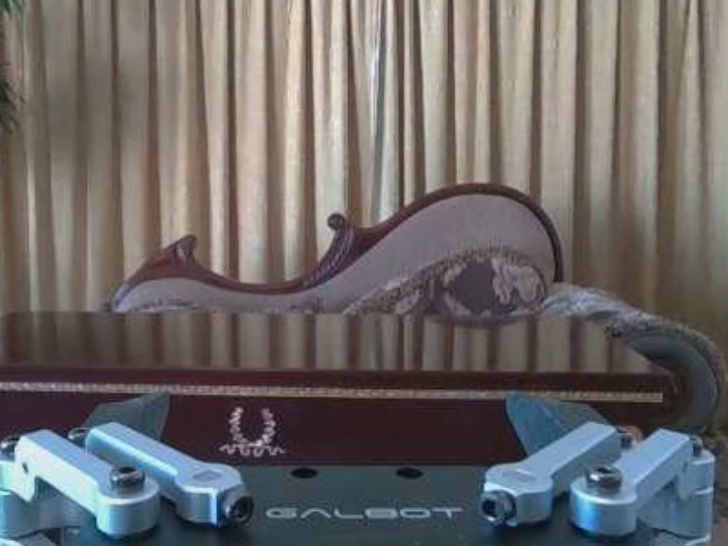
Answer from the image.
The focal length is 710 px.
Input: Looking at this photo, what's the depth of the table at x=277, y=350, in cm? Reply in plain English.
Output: The camera is separated from the table at x=277, y=350 by 117 cm.
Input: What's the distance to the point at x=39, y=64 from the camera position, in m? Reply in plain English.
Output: From the lens, the point at x=39, y=64 is about 3.09 m away.
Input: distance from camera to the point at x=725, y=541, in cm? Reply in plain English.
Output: The distance from the camera to the point at x=725, y=541 is 226 cm.
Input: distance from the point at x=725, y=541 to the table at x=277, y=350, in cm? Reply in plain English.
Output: Measured point to point, the point at x=725, y=541 and the table at x=277, y=350 are 178 cm apart.
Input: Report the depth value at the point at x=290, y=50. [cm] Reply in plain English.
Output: The point at x=290, y=50 has a depth from the camera of 309 cm.
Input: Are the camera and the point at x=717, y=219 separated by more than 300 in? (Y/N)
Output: N.
